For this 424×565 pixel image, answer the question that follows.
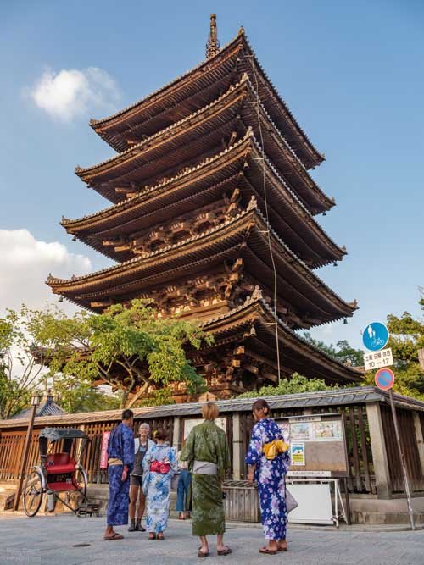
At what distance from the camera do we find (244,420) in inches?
332

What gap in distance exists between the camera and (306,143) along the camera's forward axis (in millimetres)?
22516

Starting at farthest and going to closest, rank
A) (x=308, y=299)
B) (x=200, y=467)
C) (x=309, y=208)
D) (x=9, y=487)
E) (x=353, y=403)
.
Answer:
(x=309, y=208)
(x=308, y=299)
(x=9, y=487)
(x=353, y=403)
(x=200, y=467)

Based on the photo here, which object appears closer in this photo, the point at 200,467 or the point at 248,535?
the point at 200,467

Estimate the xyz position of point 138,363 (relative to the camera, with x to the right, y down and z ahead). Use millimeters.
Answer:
(-2403, 2667, 13617)

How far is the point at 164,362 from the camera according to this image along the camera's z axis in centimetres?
1145

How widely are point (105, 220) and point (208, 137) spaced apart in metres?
5.91

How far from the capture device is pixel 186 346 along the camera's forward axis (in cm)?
1401

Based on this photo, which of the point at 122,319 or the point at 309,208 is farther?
the point at 309,208

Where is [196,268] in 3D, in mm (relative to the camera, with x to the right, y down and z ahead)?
(-598, -517, 15852)

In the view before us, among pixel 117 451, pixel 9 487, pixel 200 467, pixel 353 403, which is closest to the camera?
pixel 200 467

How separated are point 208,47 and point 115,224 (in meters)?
12.7

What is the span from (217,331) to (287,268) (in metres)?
4.57

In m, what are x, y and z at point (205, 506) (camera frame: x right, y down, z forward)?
(-0.06, 2.28, 4.23)

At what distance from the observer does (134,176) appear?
20.5 m

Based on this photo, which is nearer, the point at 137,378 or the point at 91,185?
the point at 137,378

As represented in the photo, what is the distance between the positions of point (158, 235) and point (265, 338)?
7.65 meters

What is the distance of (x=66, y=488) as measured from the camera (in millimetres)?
9172

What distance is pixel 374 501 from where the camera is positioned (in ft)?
21.4

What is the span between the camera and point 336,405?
7449 millimetres

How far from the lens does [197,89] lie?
63.6 ft

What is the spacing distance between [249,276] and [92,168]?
33.4 feet

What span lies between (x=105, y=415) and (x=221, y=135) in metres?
12.8
